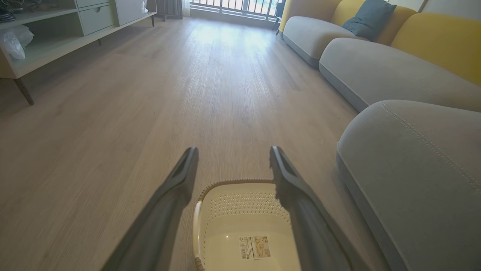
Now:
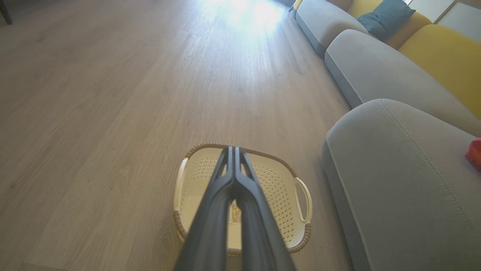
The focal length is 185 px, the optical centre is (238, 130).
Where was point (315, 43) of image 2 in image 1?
[307, 58]
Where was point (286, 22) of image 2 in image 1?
[275, 45]
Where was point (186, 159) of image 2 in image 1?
[200, 202]
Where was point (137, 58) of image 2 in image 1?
[144, 111]
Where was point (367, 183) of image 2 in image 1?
[389, 190]
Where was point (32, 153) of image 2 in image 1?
[61, 220]
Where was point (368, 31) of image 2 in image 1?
[356, 35]
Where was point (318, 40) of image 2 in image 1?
[309, 54]
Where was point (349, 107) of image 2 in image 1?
[355, 110]
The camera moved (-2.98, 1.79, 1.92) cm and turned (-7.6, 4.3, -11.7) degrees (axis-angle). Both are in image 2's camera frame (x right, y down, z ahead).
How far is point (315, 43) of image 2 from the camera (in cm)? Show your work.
In image 1: (307, 58)
Lens distortion: small
Without the rotation = (307, 58) rotated by (7.6, -4.3, 11.7) degrees = (311, 46)
Shift in x = 311 − 315 = -4 px, too small to triangulate
Estimated depth ≈ 175.8 cm
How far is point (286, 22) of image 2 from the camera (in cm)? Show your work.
In image 1: (275, 45)
Lens distortion: small
Without the rotation = (275, 45) rotated by (7.6, -4.3, 11.7) degrees = (283, 24)
Shift in x = 283 − 286 = -3 px, too small to triangulate
Estimated depth ≈ 220.1 cm
